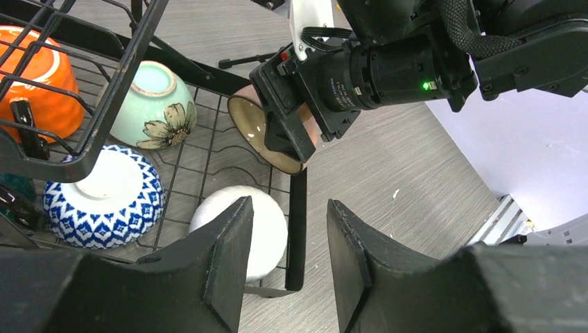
[request] Compare the blue-patterned bowl at x=105, y=208 and the tan bowl at x=238, y=105: which one is farther from the gripper's fingertips?
[reply] tan bowl
[request] Which of the mint flowered bowl at x=156, y=118 and the white bowl at x=270, y=225 is the closer one to the gripper's fingertips?
[reply] white bowl
